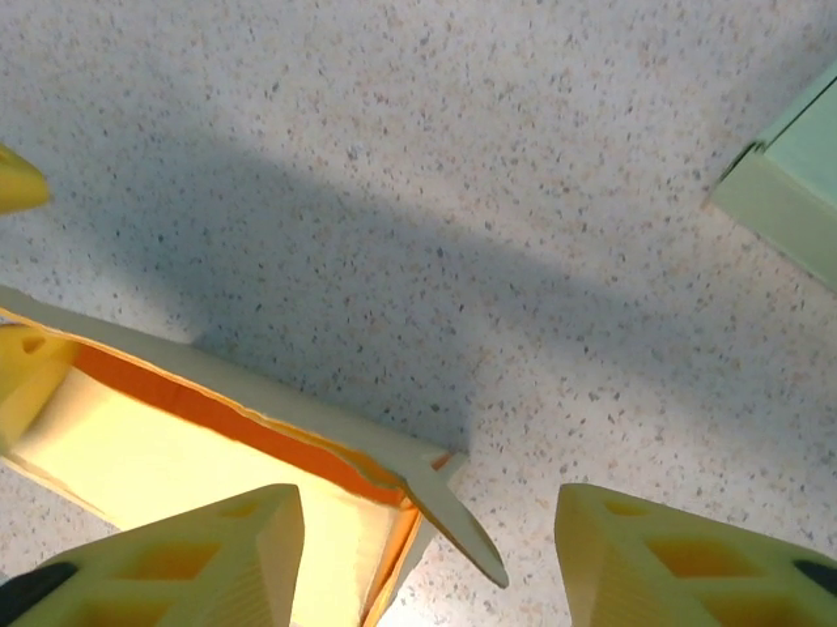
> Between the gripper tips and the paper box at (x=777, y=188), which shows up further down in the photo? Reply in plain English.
The gripper tips are further down in the photo.
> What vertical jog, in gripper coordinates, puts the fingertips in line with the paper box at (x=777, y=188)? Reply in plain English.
The TCP, moving up or down in the gripper frame to center on the paper box at (x=777, y=188), needs to go 1.2 inches up.
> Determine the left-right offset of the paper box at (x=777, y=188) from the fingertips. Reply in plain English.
The off-center distance of the paper box at (x=777, y=188) from the gripper centerline is 5.4 inches to the right.
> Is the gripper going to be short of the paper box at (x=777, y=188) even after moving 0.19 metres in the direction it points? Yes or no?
no
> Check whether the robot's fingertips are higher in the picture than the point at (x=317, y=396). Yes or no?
No.
